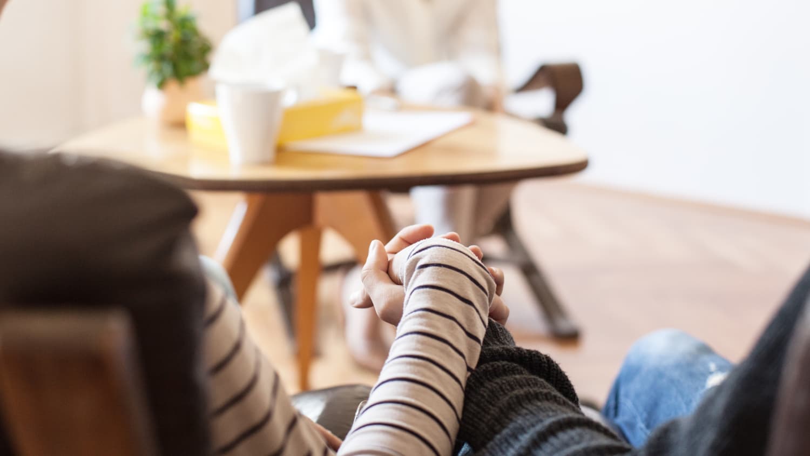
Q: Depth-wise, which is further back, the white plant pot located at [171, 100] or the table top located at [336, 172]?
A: white plant pot
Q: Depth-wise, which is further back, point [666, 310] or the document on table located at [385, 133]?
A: point [666, 310]
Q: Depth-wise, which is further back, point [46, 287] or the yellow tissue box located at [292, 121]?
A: yellow tissue box located at [292, 121]
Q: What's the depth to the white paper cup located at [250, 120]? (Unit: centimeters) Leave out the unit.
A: 133.3
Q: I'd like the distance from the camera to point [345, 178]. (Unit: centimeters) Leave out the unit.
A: 129.3
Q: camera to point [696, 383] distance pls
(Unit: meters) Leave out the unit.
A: 1.068
